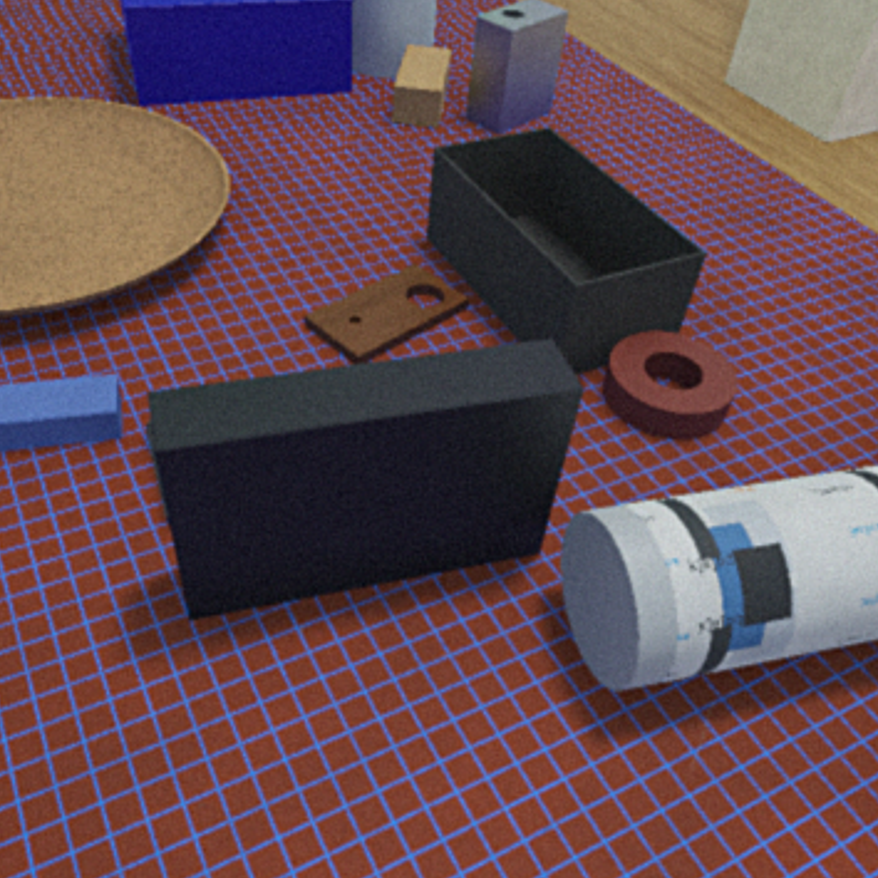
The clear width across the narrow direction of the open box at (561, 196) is 3.2 inches.
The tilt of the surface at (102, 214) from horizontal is 0°.
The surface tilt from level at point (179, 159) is 30°.
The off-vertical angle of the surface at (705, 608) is 42°.
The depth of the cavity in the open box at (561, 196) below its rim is 2.4 inches.
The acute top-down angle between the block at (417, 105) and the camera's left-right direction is 84°.
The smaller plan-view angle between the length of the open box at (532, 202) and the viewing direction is 32°.
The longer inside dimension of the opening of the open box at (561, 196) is 6.0 inches.
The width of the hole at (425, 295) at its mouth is 0.9 inches.
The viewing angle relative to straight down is 46°.
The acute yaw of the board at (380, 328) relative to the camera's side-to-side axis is 44°.
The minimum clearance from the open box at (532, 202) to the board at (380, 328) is 0.5 inches.
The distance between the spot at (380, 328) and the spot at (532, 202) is 6.9 inches.
